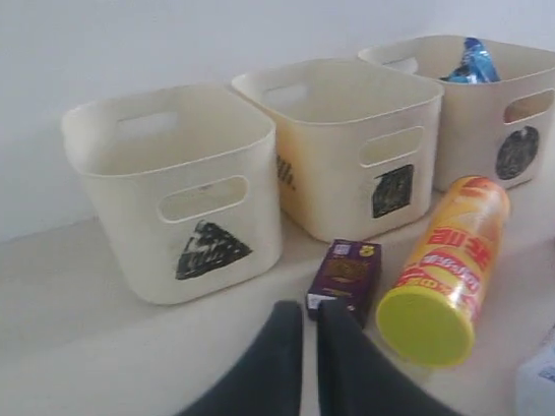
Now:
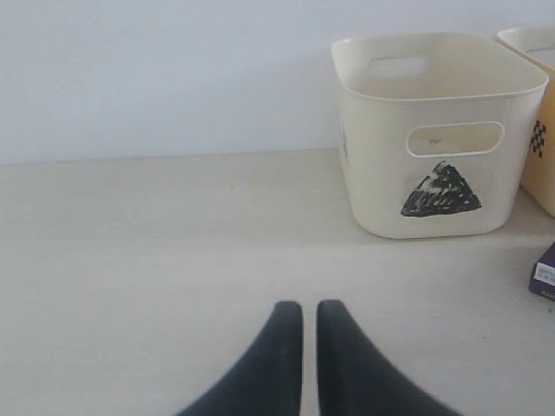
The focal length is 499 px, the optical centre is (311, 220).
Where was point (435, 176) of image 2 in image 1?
[198, 235]
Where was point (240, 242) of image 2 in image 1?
[1, 361]
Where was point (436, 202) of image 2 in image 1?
[208, 259]
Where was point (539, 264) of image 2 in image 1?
[309, 295]
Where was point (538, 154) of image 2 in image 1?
[291, 188]
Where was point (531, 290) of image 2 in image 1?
[310, 318]
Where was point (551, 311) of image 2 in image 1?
hidden
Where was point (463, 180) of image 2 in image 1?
[226, 233]
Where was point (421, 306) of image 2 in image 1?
[213, 370]
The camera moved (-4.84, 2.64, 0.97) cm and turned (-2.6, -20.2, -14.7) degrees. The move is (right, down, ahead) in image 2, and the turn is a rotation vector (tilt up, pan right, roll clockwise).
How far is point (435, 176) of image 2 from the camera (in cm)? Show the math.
In image 1: (198, 235)
Lens distortion: small
With the camera's turn undone = (198, 235) rotated by (2.6, 20.2, 14.7) degrees = (377, 206)
Disparity in x = 377 - 435 = -58 px
Pixels from centre = 377 - 311 = 66 px
Depth = (focal length * move right - pixels from centre * move ahead) / disparity = (499 * (-4.84) - 66 * 0.97) / (-58) = (-2415.16 - 64.02) / (-58) = -2479.18 / (-58) = 42.7 cm
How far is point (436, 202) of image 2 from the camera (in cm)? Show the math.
In image 1: (208, 259)
Lens distortion: small
With the camera's turn undone = (208, 259) rotated by (2.6, 20.2, 14.7) degrees = (380, 231)
Disparity in x = 380 - 436 = -56 px
Pixels from centre = 380 - 311 = 69 px
Depth = (focal length * move right - pixels from centre * move ahead) / disparity = (499 * (-4.84) - 69 * 0.97) / (-56) = (-2415.16 - 66.93) / (-56) = -2482.09 / (-56) = 44.3 cm
